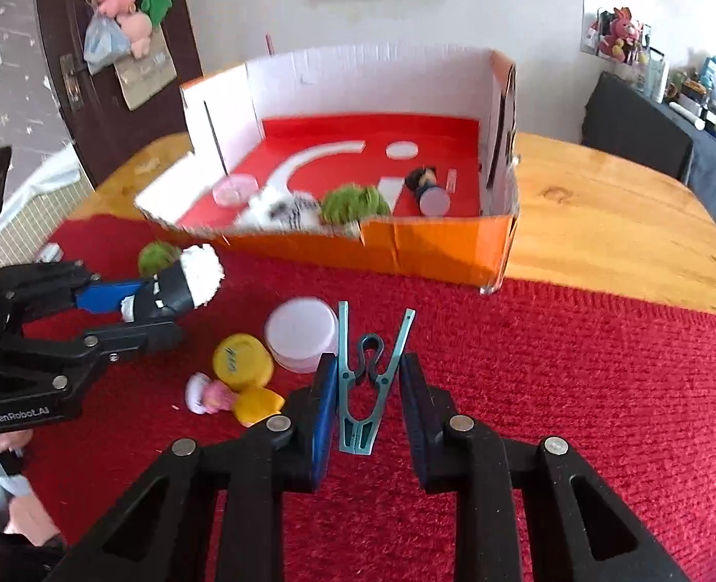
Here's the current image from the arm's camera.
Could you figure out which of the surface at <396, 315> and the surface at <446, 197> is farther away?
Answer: The surface at <446, 197>
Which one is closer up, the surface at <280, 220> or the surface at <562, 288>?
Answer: The surface at <562, 288>
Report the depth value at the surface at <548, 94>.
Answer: 86.2 cm
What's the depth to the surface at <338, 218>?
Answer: 19.7 cm
